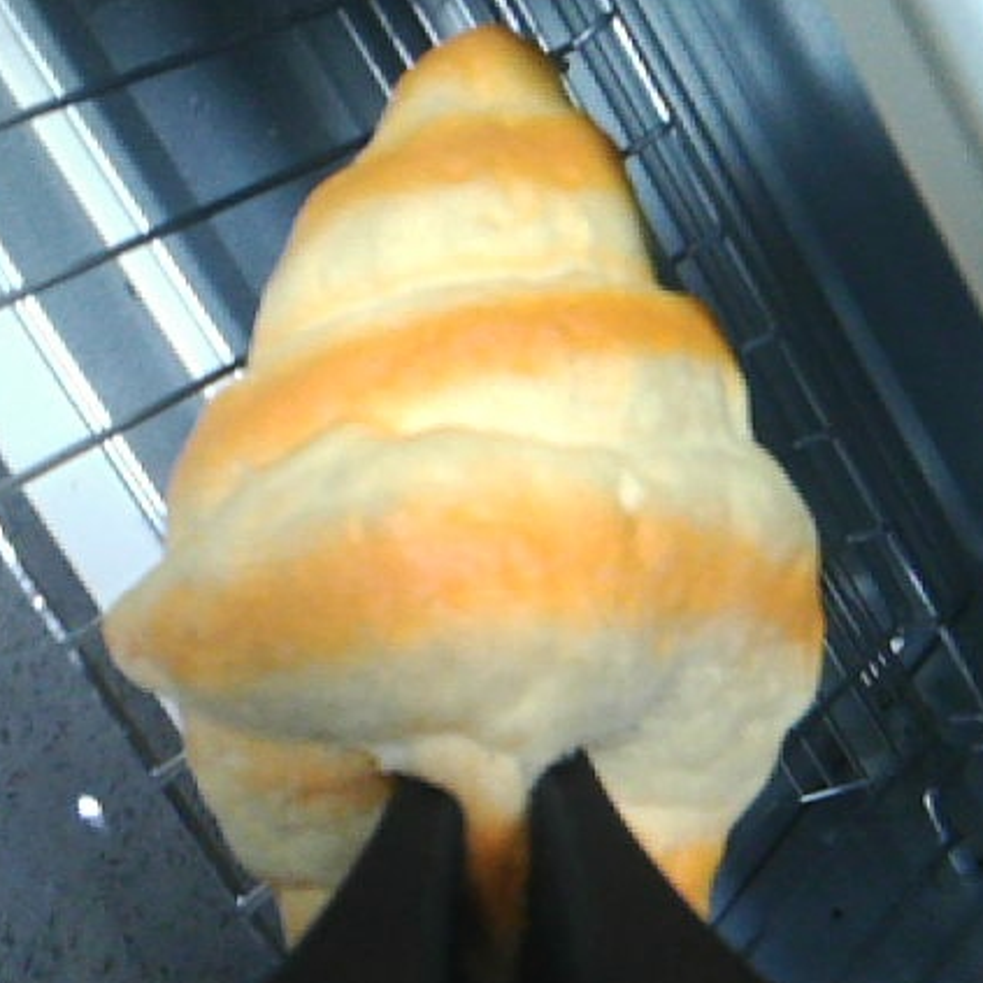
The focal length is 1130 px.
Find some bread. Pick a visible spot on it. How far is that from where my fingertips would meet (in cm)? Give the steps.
Where the fingertips would meet: pixel (510, 838), depth: about 11.7 cm
Bread: pixel (486, 535), depth: about 10.2 cm
Forward = object depth - fingertip depth = 10.2 - 11.7 = -1.5 cm
Right of the fingertips: about -0.2 cm
Down from the fingertips: about -3.1 cm
Total distance = sqrt(forward^2 + right^2 + down^2) = sqrt((-1.5)^2 + (-0.2)^2 + (-3.1)^2) = 3.4 cm
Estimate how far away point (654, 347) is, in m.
0.116
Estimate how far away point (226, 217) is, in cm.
22.5
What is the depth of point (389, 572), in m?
0.101
